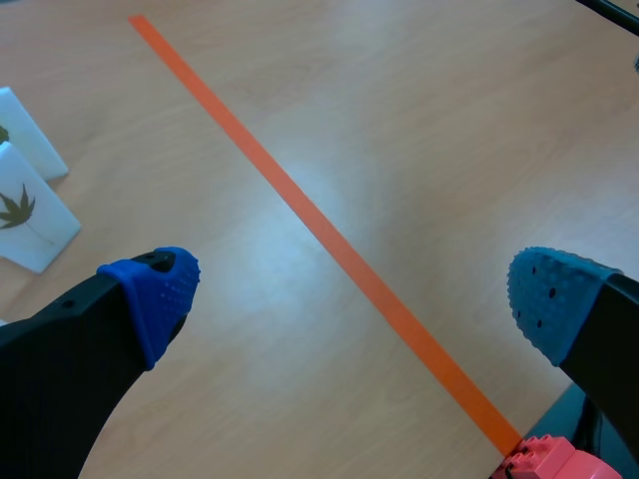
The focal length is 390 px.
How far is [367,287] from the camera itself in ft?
1.065

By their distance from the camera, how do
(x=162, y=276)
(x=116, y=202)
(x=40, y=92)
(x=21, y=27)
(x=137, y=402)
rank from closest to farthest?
(x=162, y=276)
(x=137, y=402)
(x=116, y=202)
(x=40, y=92)
(x=21, y=27)

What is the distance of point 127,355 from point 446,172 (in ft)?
1.217

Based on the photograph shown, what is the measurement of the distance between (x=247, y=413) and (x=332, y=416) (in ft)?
0.195

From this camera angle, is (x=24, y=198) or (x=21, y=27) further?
(x=21, y=27)

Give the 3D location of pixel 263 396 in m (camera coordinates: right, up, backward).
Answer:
(-0.042, -0.106, -0.275)

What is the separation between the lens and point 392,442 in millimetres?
268

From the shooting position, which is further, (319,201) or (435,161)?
(435,161)

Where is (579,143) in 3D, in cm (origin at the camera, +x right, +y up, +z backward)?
(29.2, 11.9, -44.3)

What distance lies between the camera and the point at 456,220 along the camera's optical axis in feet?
1.213

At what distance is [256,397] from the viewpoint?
275mm

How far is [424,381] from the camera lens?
291 millimetres

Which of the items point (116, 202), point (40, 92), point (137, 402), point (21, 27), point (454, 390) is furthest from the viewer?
point (21, 27)

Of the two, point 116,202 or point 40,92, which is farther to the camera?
point 40,92

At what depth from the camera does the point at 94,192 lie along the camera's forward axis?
1.143 feet

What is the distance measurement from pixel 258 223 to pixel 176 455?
187 mm

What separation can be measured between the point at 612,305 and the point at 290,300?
25.2cm

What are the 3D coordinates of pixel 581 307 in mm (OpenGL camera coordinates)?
(56, -13, -84)

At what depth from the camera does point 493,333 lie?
314 mm

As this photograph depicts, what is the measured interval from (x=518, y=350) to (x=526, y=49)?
1.417 feet

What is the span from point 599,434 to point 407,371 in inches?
5.59

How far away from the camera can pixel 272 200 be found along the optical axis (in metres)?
0.361

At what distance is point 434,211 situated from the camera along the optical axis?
372 millimetres
